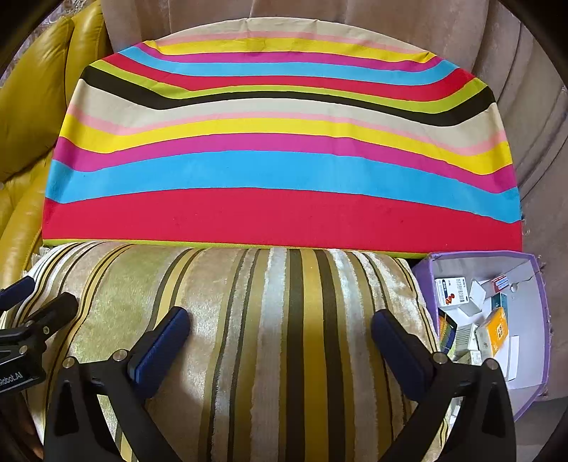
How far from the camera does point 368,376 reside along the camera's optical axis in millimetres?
85

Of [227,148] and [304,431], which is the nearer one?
[304,431]

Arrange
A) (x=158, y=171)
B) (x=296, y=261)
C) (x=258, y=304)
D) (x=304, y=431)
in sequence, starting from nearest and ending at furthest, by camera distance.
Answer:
(x=304, y=431) → (x=258, y=304) → (x=296, y=261) → (x=158, y=171)

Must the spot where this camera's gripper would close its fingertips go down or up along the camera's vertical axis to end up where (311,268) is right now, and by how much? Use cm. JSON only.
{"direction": "up", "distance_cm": 2.2}

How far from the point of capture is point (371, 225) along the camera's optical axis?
0.201 m

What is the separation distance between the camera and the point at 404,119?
324 millimetres

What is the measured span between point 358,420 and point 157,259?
154 mm

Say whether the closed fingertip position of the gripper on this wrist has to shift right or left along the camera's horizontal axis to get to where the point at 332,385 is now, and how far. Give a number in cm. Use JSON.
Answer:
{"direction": "right", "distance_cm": 2.2}

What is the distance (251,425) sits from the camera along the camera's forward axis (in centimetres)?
6.8

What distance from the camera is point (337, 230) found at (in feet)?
0.648

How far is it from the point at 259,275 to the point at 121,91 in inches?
18.62

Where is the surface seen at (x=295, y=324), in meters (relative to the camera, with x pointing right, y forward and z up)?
(0.008, 0.104, -0.039)

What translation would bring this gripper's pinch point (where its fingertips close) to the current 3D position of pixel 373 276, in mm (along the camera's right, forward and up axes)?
(61, 6, 16)

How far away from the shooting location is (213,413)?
6.9cm

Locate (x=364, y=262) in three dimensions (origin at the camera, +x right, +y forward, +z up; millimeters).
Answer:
(61, 150, -12)

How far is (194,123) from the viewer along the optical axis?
0.292 metres

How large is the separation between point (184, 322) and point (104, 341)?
2.07 inches

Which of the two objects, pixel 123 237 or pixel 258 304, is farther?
pixel 123 237

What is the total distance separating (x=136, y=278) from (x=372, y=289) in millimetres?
151

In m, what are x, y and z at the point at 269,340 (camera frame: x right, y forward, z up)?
(-0.005, 0.096, -0.045)

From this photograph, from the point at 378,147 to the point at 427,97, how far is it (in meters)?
0.309

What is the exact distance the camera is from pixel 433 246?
7.50 inches

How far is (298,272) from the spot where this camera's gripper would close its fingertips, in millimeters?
23

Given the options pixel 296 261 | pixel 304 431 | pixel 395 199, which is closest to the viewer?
pixel 304 431

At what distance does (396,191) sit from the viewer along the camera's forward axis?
8.84 inches

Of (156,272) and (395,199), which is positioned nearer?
(156,272)

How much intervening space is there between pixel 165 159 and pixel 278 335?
10.54 inches
